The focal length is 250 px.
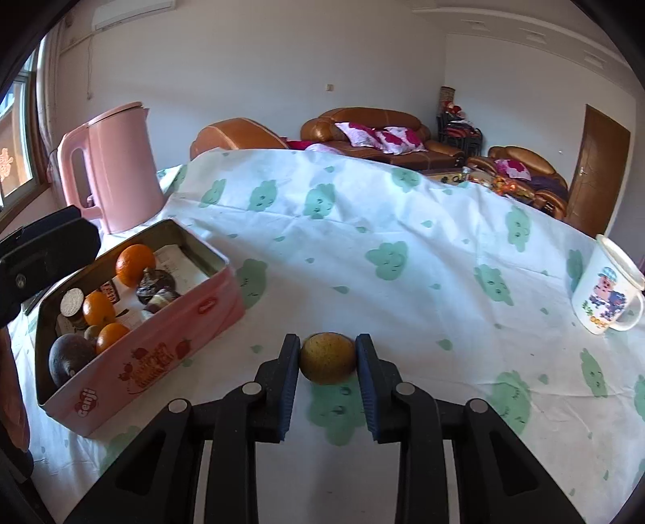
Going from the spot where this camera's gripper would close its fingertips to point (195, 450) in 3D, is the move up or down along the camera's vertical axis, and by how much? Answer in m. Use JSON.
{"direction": "down", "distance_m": 0.017}

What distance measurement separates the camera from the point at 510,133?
8.508 ft

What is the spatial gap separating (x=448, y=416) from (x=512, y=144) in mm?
4462

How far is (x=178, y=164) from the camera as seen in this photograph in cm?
184.4

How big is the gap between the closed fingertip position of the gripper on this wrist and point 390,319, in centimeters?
8.4

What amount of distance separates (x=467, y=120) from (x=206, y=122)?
3.94 metres

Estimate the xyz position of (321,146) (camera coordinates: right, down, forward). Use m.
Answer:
(-0.025, -0.790, 1.348)

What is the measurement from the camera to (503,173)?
7.734 feet

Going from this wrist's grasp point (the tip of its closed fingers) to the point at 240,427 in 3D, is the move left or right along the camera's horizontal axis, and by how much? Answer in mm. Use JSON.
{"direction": "left", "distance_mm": 26}

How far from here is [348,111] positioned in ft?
7.73

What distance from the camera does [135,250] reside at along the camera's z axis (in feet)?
0.63

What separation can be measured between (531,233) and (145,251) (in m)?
0.47

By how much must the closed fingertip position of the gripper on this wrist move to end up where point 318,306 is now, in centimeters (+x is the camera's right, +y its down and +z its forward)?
(-0.7, -1.2, 7.5)

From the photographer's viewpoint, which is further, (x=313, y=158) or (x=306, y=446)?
(x=313, y=158)

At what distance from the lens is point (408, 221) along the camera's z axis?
30.6 cm

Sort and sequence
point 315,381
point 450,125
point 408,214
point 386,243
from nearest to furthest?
point 315,381 < point 386,243 < point 408,214 < point 450,125

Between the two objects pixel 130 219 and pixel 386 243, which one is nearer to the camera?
pixel 386 243

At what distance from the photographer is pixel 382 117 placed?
257.6cm

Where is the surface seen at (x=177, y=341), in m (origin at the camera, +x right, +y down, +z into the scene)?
(-0.104, 0.045, 0.148)

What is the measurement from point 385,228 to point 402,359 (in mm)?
183

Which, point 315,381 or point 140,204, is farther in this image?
point 140,204

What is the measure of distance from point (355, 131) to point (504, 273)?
2.40 meters

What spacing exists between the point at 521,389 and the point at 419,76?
439.1 centimetres

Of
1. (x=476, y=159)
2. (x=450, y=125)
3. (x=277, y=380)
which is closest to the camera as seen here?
(x=277, y=380)

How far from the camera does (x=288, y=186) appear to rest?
355mm

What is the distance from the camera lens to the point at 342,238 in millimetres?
286

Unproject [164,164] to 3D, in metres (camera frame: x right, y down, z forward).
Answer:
(-1.491, -1.045, 1.754)
